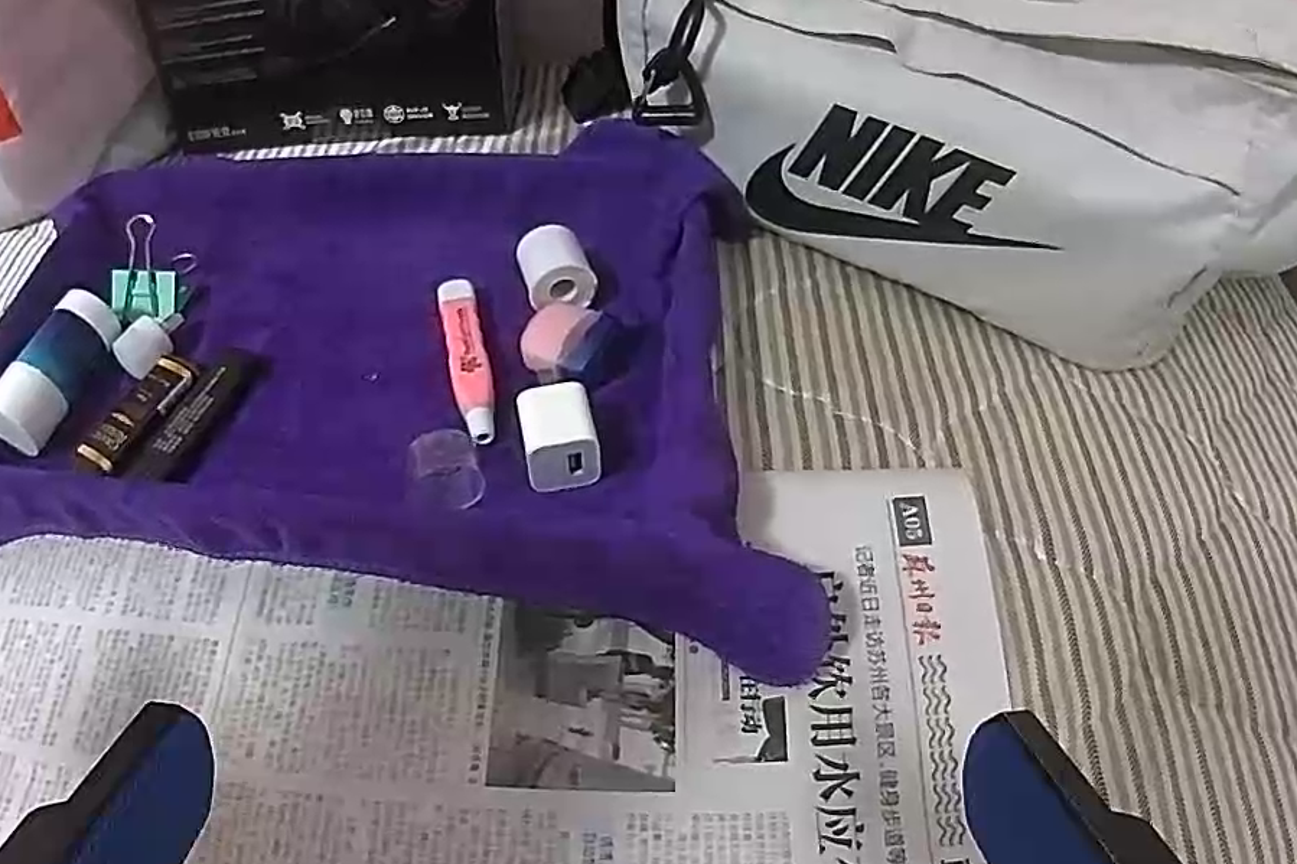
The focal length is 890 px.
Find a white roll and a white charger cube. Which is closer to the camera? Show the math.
White roll: at (559, 274), depth ~ 36.8 cm
White charger cube: at (559, 419), depth ~ 31.6 cm
Comparison: 31.6 < 36.8
Answer: white charger cube
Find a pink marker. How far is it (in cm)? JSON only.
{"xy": [463, 333], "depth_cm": 36.4}
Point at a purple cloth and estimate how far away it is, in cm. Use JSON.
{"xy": [319, 256], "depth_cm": 41.7}
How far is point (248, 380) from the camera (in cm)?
36.7
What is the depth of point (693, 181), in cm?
38.2
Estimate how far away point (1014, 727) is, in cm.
9.2
